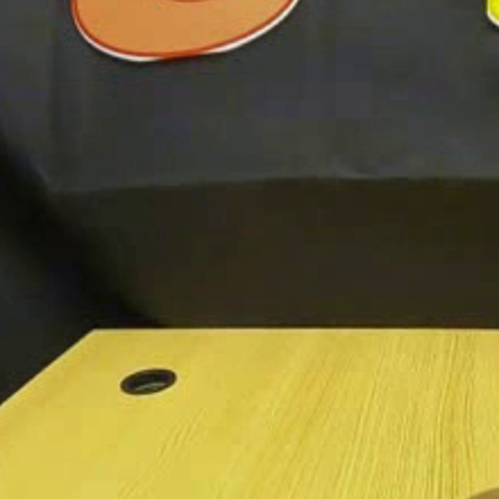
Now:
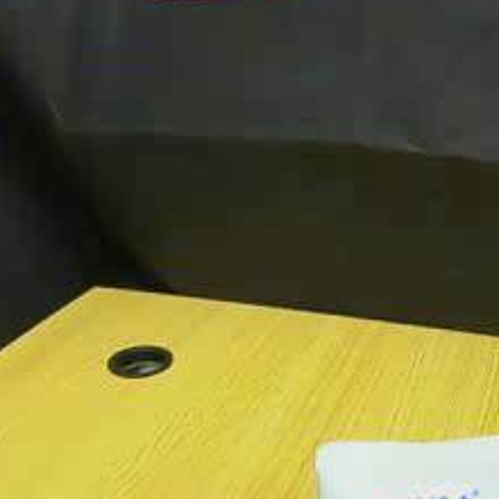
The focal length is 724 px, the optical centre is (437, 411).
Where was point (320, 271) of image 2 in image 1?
[291, 289]
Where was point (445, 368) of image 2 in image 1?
[409, 355]
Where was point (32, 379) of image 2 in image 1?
[50, 410]
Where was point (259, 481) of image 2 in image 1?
[269, 452]
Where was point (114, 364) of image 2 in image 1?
[124, 386]
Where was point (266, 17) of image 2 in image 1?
[219, 76]
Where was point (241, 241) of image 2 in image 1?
[220, 271]
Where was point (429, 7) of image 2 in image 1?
[352, 56]
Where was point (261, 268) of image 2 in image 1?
[240, 293]
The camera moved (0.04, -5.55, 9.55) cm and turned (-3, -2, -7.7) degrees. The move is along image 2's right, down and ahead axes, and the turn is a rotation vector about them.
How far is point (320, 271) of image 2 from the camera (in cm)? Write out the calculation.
Match in image 1: (291, 289)
Lens distortion: too large to triangulate
Estimated depth: about 60.9 cm
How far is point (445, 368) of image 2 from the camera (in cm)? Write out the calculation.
Match in image 1: (409, 355)
Lens distortion: too large to triangulate
Estimated depth: about 55.7 cm
